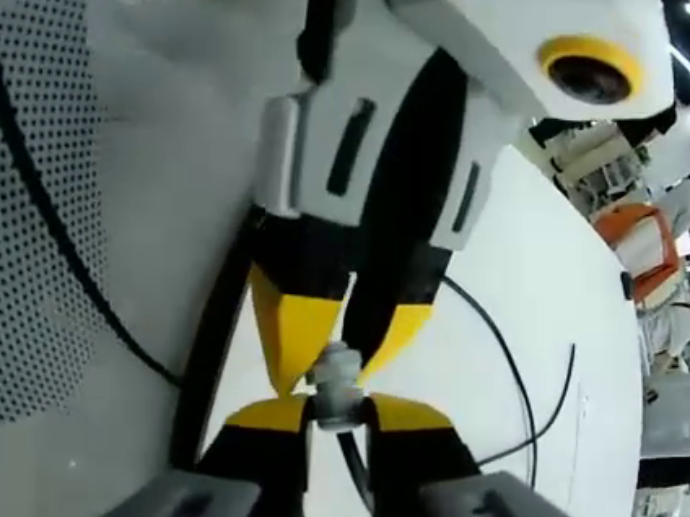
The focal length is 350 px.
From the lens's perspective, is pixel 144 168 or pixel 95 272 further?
pixel 144 168

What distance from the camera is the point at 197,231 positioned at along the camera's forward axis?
250 mm

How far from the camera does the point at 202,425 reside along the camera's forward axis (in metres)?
0.206

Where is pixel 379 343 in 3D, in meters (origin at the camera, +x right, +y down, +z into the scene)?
(0.013, 0.032, 0.125)

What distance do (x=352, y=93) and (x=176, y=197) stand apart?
0.718 feet

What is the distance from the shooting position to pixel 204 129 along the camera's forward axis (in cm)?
28.3

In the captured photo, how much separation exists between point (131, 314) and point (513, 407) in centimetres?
41.6

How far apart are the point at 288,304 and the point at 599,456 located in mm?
745

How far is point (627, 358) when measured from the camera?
668mm

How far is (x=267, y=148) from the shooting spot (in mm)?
84

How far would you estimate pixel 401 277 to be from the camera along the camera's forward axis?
0.119 m

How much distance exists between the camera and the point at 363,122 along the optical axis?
0.279ft

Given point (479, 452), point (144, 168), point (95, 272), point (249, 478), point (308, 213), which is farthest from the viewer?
point (479, 452)

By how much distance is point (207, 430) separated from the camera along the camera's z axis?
203 millimetres

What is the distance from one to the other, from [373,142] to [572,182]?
12.190 feet

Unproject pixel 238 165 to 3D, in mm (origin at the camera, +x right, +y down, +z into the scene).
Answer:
(-96, -84, 290)

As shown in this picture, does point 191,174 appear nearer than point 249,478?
No
